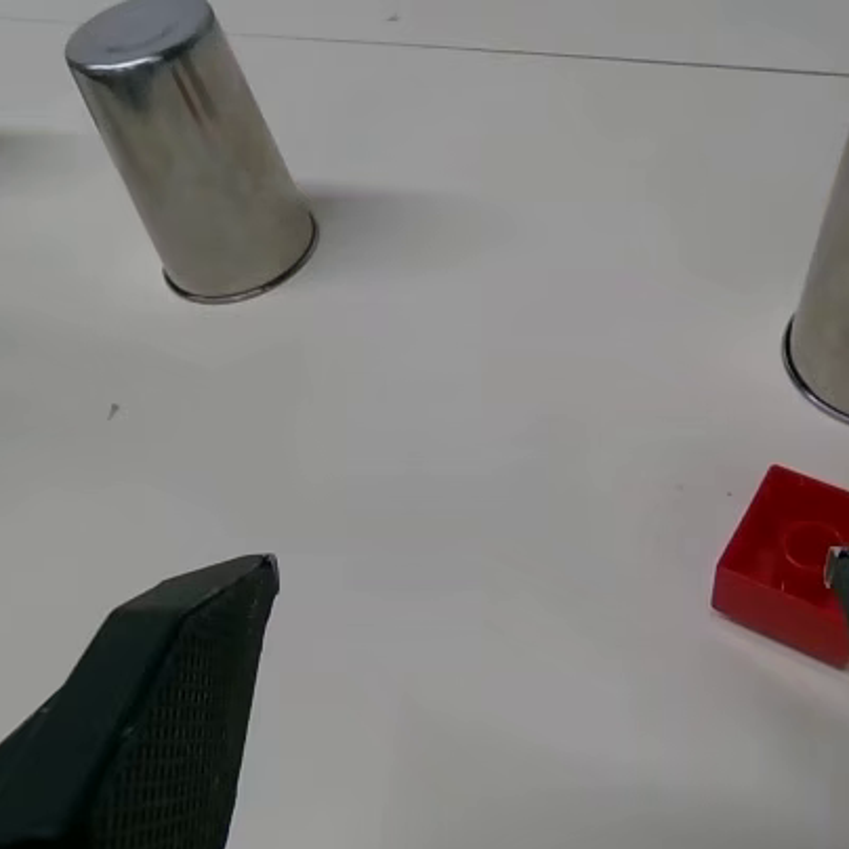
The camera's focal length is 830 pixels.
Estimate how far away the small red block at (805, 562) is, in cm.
18.1
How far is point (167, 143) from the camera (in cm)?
25.1
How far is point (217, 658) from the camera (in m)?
0.08
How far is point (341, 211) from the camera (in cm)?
31.1
